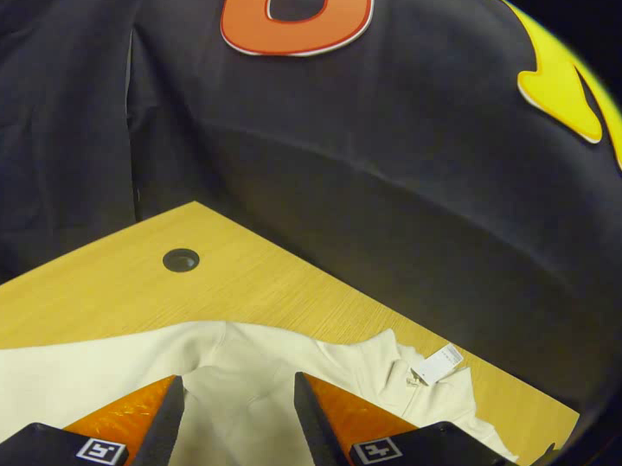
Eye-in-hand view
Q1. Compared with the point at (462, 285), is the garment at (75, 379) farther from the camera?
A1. no

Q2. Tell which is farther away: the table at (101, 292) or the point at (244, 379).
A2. the table at (101, 292)

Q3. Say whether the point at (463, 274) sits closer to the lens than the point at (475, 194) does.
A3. no

